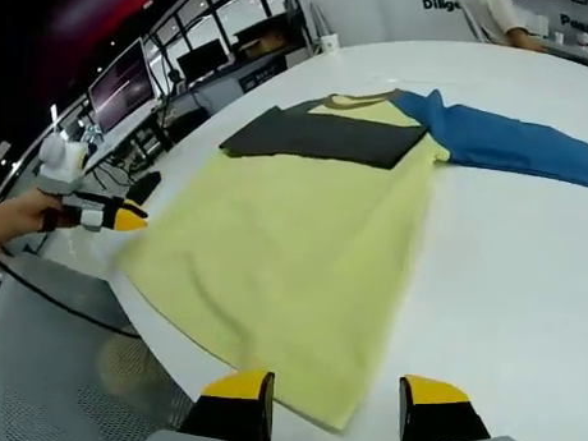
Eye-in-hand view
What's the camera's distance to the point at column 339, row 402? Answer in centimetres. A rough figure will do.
14

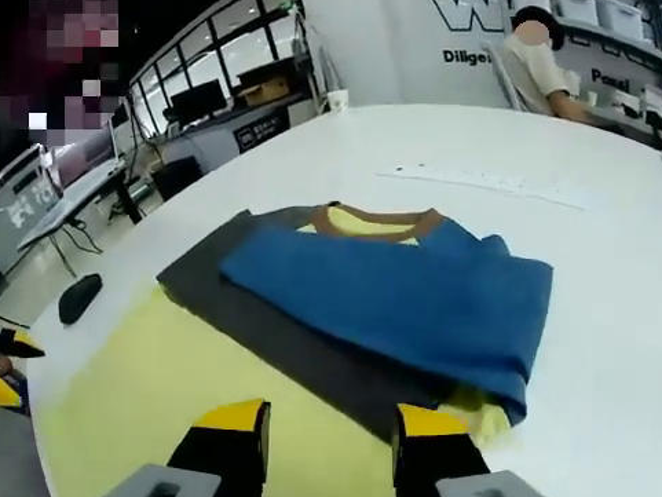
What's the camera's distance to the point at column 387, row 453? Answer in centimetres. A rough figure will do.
12

